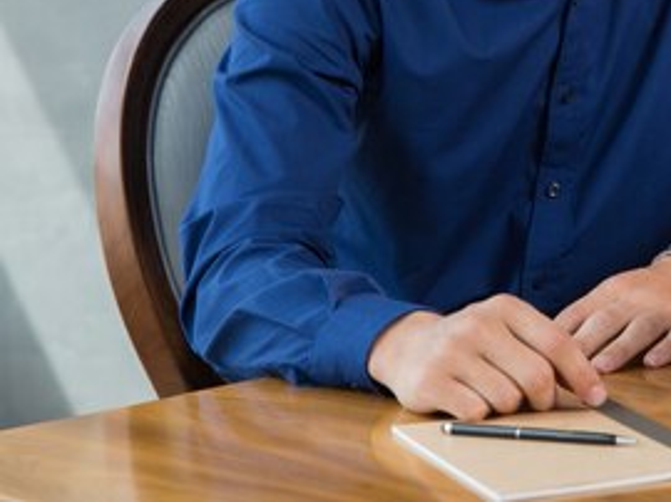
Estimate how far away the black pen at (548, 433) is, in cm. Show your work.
Edges: (442, 428), (631, 441)
Real size across the view ≈ 12.0 cm
Size in pixels = √((631 - 442)² + (441 - 428)²) = 189 px
Focal length ≈ 3690 px
Distance = focal length · real size / size in pixels = 3690 · 12.0 / 189 = 234.3 cm
